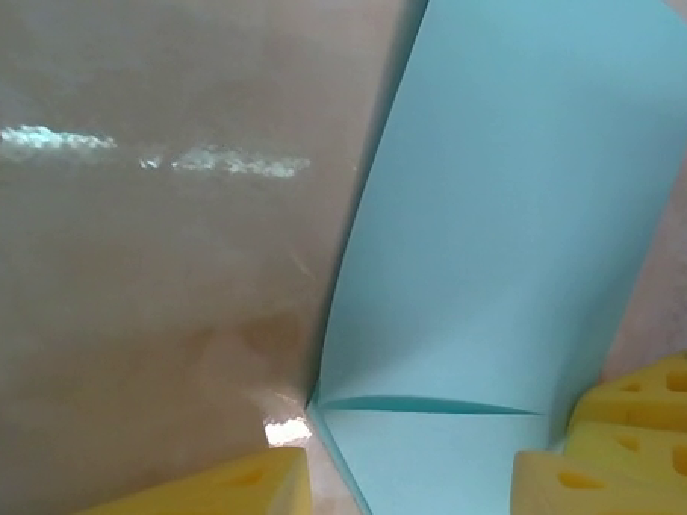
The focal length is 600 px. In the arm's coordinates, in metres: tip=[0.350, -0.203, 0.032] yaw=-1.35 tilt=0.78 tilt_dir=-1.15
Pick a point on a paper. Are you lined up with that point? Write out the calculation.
Paper: pixel (556, 84)
Where the gripper would land if lowered straight down: (345, 431)
Gap right in the image: about 0.054 m
Gap up in the image: about 0.059 m
Image right, in the arm's axes = (cos(yaw), sin(yaw)) = (cos(-1.35), sin(-1.35)) = (0.219, -0.976)
Image up, in the arm's axes = (-sin(yaw), cos(yaw)) = (0.976, 0.219)
Move = gap right * image right + gap up * image up = 0.054 * (0.219, -0.976) + 0.059 * (0.976, 0.219) = (0.069, -0.040) m
New position = tip + move = (0.350, -0.203) + (0.069, -0.040) = (0.419, -0.243) m
Distance to move = sqrt(0.069^2 + (-0.040)^2) = 0.080 m
Lined up (within 0.02 m)? 0.080 >= 0.02, so no
